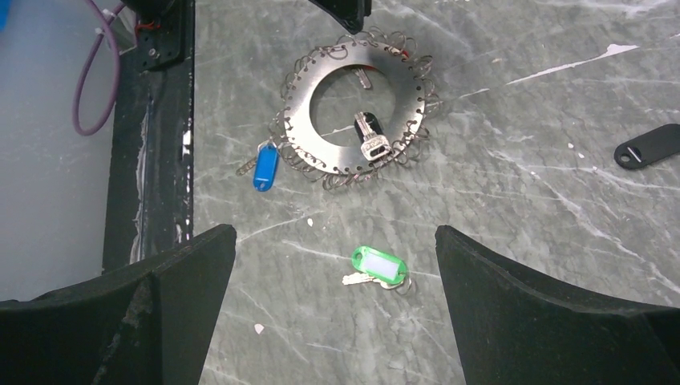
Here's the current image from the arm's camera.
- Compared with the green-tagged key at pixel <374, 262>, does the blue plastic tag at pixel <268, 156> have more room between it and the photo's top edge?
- No.
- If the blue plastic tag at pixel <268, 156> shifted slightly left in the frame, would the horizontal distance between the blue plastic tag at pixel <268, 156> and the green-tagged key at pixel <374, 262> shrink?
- No.
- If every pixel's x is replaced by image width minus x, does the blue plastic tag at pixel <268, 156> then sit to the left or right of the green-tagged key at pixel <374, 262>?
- Right.
